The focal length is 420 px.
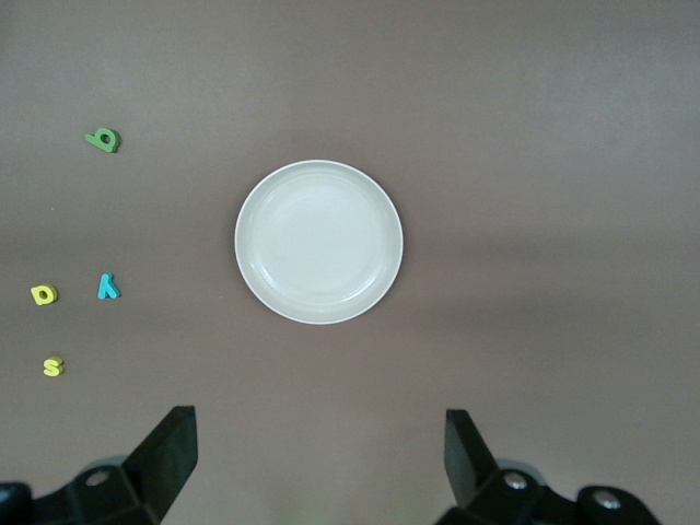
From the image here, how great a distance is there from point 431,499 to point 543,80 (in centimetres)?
58.9

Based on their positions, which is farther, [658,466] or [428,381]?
[658,466]

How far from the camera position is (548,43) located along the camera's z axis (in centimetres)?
47.0

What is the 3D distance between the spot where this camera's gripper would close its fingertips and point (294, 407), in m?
0.45

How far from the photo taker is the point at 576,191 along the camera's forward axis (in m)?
0.51

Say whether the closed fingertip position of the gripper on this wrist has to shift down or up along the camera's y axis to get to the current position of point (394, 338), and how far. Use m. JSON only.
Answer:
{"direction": "down", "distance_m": 0.038}

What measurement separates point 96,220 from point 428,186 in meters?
0.41

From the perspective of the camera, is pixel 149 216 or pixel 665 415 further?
pixel 665 415

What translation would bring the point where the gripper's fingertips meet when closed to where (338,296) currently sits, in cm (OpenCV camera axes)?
(-0.7, -1.8, 37.2)

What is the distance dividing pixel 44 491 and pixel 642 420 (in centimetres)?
87.2

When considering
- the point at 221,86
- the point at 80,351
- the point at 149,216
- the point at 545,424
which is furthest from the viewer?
the point at 545,424

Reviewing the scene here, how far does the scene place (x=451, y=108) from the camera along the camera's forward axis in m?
0.49

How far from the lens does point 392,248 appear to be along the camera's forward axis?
0.51 meters

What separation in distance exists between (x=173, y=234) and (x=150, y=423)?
0.909 feet

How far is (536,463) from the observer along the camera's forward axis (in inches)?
24.10

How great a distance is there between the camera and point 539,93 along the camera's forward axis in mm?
483

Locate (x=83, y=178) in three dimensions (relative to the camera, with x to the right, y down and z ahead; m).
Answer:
(-0.322, -0.102, 0.501)

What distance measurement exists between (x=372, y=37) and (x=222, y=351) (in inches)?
16.79

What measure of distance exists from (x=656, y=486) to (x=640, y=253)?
0.37 meters

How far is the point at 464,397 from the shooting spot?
0.58 m

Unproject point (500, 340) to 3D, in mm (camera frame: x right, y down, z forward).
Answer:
(196, 102, 561)

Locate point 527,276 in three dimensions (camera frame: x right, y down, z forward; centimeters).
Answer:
(22.3, 1.5, 53.9)

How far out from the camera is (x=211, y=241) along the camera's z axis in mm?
523

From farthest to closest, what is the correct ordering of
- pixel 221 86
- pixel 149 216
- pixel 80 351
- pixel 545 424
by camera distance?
1. pixel 545 424
2. pixel 80 351
3. pixel 149 216
4. pixel 221 86

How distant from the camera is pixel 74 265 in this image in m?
0.53

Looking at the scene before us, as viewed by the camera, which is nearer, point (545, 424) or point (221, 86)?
point (221, 86)

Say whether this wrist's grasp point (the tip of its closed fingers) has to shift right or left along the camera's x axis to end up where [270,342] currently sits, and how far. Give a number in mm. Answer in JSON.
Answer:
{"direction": "left", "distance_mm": 97}
